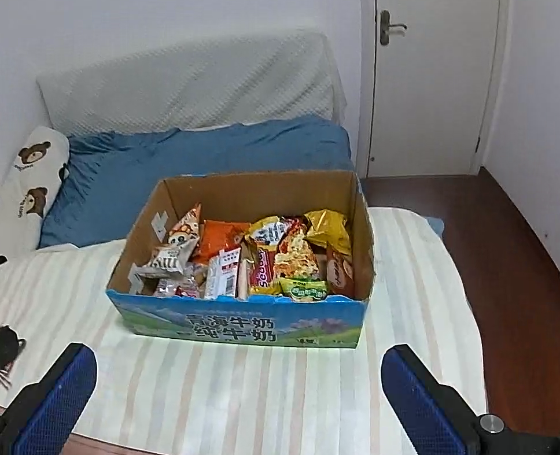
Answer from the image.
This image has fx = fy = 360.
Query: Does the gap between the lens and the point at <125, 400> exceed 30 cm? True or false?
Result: True
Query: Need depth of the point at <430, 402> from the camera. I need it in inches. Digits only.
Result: 3.4
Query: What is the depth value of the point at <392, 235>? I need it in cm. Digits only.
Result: 65.3
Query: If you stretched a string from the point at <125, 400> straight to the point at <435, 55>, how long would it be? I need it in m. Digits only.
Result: 2.206
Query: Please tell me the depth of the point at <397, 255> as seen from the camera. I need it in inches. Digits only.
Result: 23.9
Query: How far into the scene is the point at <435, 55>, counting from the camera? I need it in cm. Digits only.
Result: 181.2
